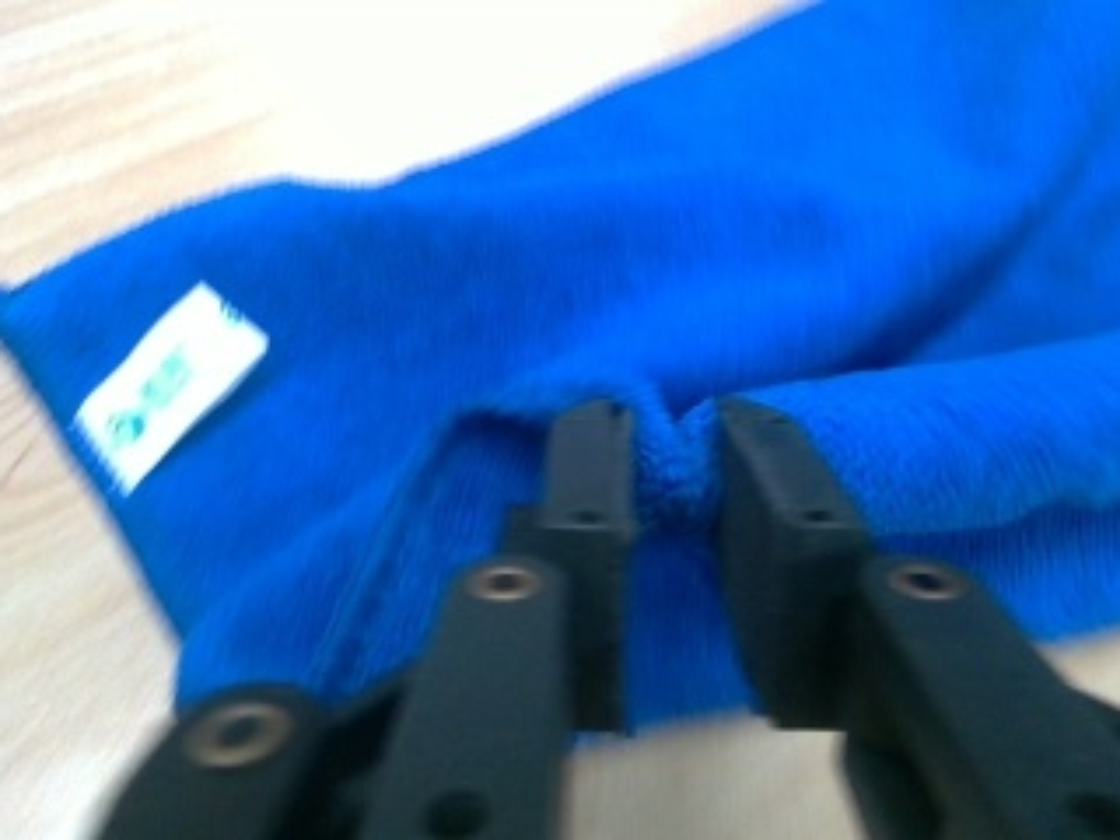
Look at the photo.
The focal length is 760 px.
length (the white label at pixel x=169, y=379) = 34 mm
the white label at pixel x=169, y=379 camera range = 130 mm
